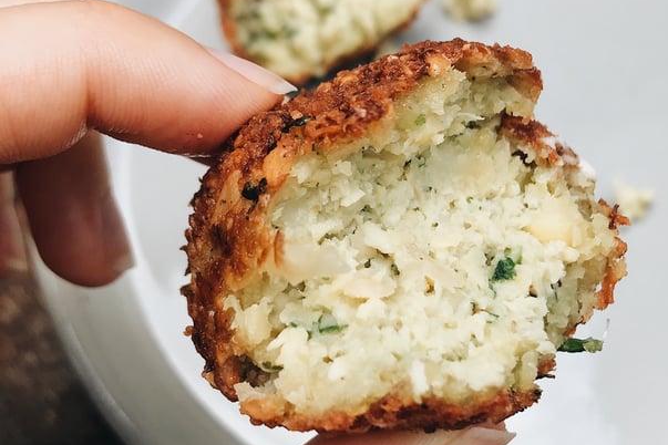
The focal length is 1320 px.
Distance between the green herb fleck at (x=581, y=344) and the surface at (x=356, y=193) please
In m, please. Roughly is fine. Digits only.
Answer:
0.03
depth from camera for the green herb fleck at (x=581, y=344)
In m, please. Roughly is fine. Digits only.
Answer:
0.16
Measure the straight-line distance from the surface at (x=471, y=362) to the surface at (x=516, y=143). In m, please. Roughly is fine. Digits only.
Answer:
0.03
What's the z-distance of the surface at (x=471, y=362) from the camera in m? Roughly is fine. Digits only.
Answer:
0.15
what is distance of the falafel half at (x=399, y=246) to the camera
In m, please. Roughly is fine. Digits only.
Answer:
0.16
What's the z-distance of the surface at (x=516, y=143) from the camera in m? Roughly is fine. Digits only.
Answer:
0.16
